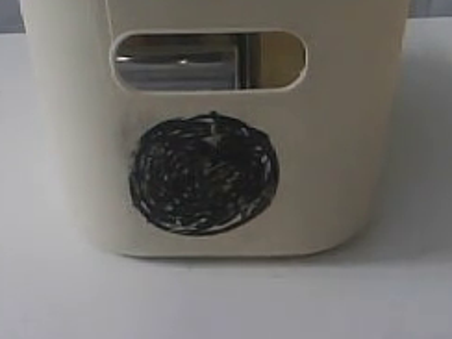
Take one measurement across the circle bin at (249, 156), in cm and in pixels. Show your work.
Physical size: about 15.8 cm
Edges: (34, 72), (397, 72)
Apparent size = 397 - 34 = 363 px
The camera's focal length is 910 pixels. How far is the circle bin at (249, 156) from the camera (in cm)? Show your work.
Distance = focal length * physical size / apparent size = 910 * 15.8 / 363 = 39.6 cm
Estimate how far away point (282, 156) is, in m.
0.40
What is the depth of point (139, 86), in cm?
38.7
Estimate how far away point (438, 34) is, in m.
0.67
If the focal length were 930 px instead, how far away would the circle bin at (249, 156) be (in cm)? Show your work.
Distance = focal length * physical size / apparent size = 930 * 15.8 / 363 = 40.5 cm
